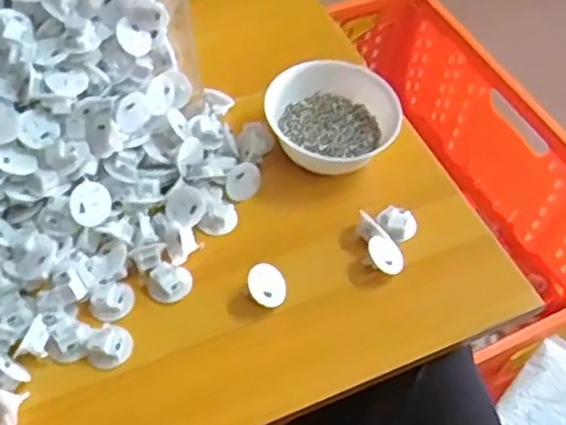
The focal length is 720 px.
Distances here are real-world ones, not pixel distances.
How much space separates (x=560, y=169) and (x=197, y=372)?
24.47 inches

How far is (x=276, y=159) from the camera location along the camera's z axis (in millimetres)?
624

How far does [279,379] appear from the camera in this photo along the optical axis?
0.529m

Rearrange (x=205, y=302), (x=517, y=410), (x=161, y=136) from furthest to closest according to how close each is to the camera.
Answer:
(x=517, y=410) > (x=161, y=136) > (x=205, y=302)

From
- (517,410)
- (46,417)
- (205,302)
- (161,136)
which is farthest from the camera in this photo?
(517,410)

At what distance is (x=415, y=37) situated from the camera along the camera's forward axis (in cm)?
114.1

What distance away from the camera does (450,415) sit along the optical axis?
21.41 inches

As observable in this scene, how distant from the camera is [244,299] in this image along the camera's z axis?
54.4 centimetres

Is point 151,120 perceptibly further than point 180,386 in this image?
Yes

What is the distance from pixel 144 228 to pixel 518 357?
462 mm

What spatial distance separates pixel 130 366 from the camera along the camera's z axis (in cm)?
51.8

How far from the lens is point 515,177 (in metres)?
1.094

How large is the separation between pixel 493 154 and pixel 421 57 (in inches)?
7.74

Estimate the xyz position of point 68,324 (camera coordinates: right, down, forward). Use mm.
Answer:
(-153, 80, 514)

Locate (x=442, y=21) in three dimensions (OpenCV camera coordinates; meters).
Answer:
(0.238, -0.285, 1.073)

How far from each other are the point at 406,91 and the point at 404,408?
31.15 inches

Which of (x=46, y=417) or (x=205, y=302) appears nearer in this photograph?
(x=46, y=417)

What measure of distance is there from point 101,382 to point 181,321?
7.1 cm

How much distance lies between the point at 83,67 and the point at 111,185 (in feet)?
0.320

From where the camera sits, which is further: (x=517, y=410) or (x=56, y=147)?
(x=517, y=410)

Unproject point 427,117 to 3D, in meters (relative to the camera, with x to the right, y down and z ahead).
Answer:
(0.245, -0.161, 1.220)

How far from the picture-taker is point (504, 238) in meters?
1.137

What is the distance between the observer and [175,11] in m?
0.597
